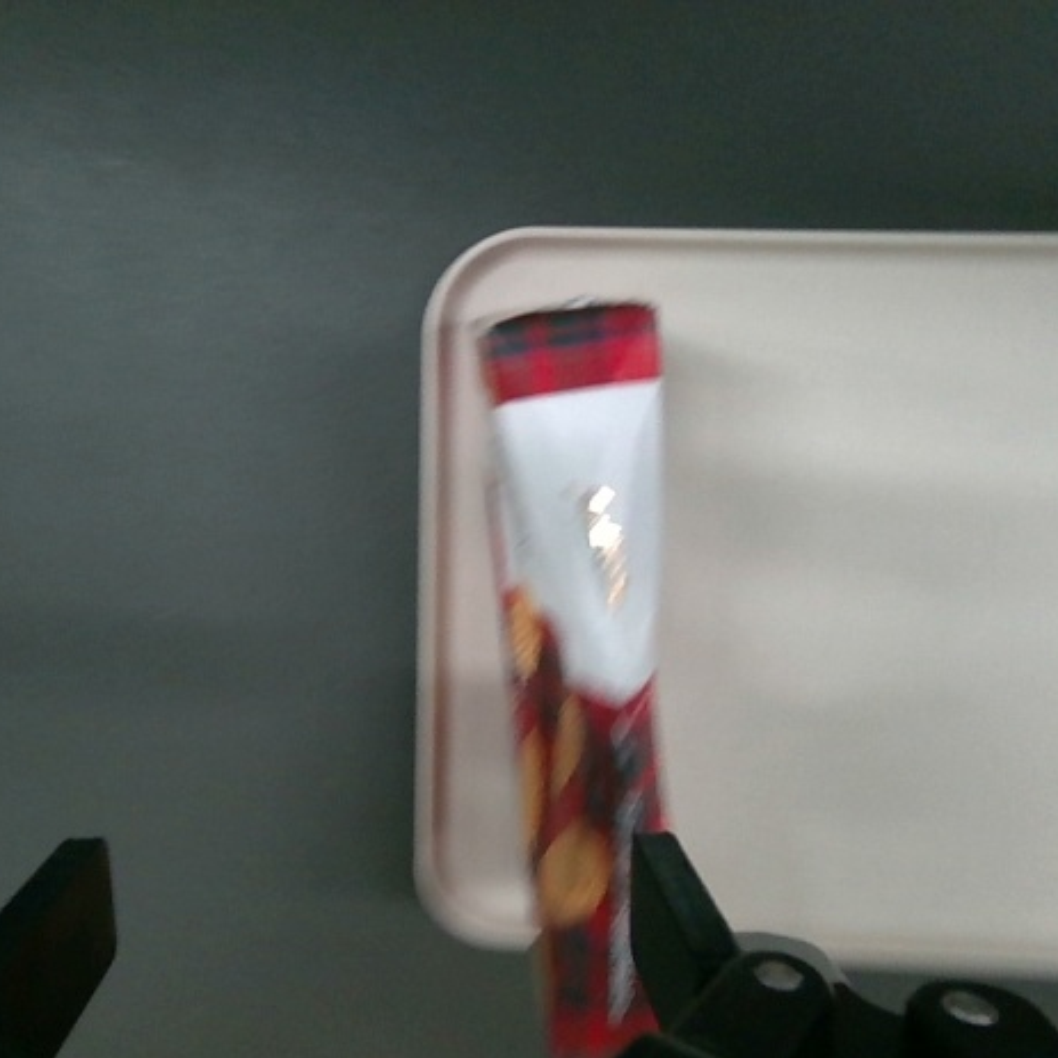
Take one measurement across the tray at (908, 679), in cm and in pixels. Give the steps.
Actual span ≈ 26.0 cm
Edge pixels: (784, 931), (792, 234)
Apparent span = √((792 − 784)² + (931 − 234)²) = 697 px
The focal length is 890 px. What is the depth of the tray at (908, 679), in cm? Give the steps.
Distance = focal length × actual span ÷ apparent span = 890 × 26.0 ÷ 697 = 33.2 cm
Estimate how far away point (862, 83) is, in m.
0.282
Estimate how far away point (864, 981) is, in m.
0.351
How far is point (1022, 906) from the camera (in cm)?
34.0
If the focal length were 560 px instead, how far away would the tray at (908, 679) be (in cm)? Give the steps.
Distance = focal length × actual span ÷ apparent span = 560 × 26.0 ÷ 697 = 20.9 cm
